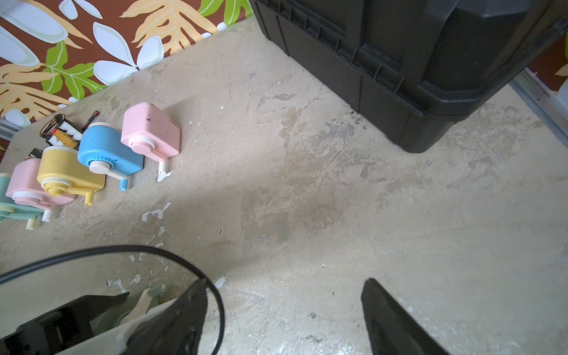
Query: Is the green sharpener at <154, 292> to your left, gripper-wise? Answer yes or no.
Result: yes
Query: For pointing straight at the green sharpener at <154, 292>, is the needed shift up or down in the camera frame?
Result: down
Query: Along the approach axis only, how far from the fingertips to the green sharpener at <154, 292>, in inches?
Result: 4.7 inches
